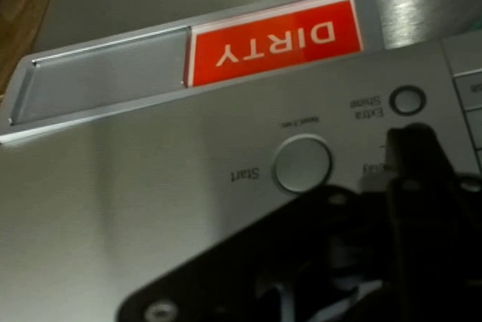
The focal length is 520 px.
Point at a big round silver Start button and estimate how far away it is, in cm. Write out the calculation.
Location: (303, 164)
Opposite edges: (272, 175), (330, 150)
Size in pixels = √((330 - 272)² + (175 - 150)²) = 63 px
Real size ≈ 2.3 cm
Depth = focal length × real size / size in pixels = 520 × 2.3 / 63 = 19.0 cm
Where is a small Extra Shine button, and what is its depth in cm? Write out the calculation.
Location: (406, 101)
Opposite edges: (389, 100), (426, 100)
Size in pixels = 426 - 389 = 37 px
Real size ≈ 1.3 cm
Depth = focal length × real size / size in pixels = 520 × 1.3 / 37 = 18.3 cm
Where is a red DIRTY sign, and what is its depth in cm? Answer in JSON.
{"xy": [274, 42], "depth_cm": 23.6}
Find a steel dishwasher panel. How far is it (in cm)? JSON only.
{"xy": [141, 235], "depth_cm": 18.7}
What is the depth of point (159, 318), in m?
0.083
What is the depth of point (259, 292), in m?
0.094
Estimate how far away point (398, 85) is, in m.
0.195
